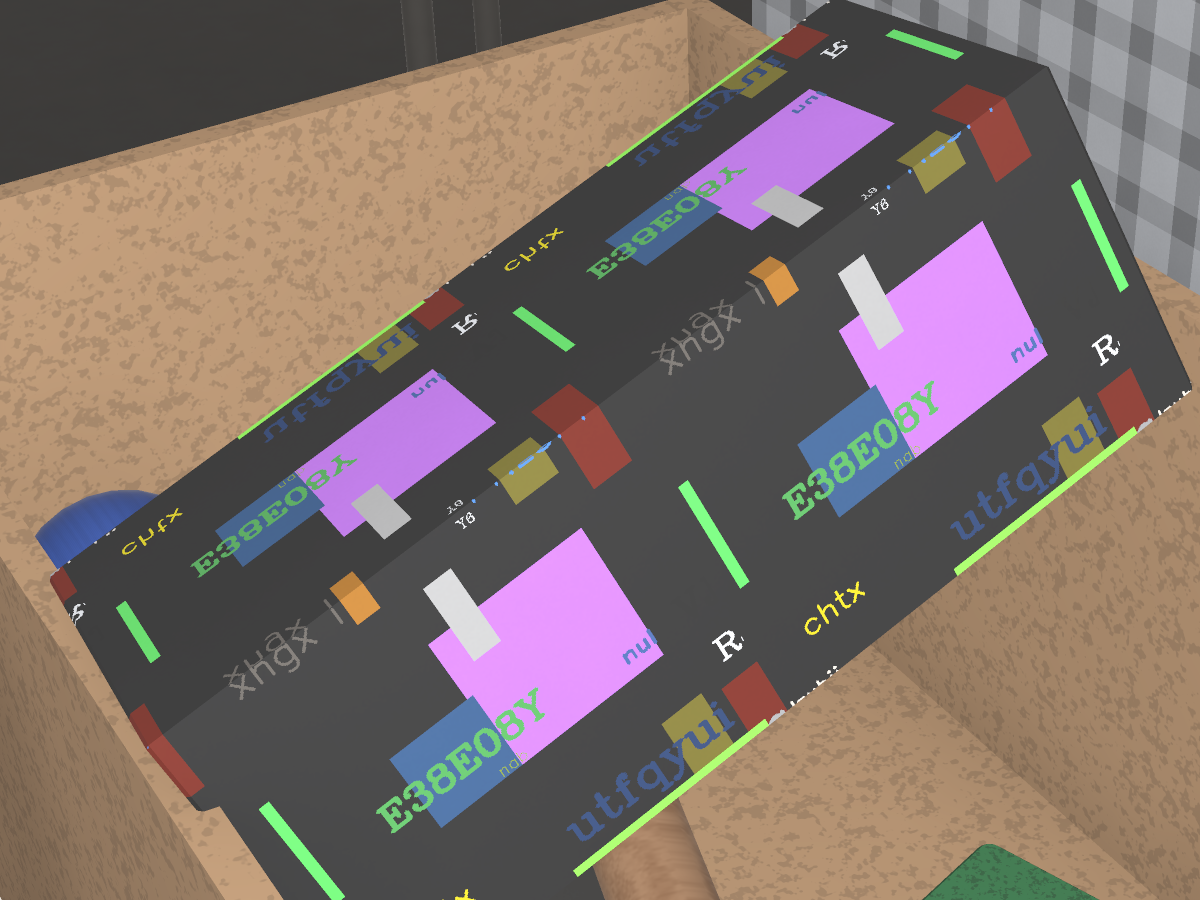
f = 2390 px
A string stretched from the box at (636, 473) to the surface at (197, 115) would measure two hundred forty centimetres.
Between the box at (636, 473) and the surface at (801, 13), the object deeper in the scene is the surface at (801, 13).
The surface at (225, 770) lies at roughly forty centimetres from the camera.
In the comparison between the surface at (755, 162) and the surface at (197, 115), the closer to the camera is the surface at (755, 162).
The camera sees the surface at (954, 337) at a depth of forty-four centimetres.
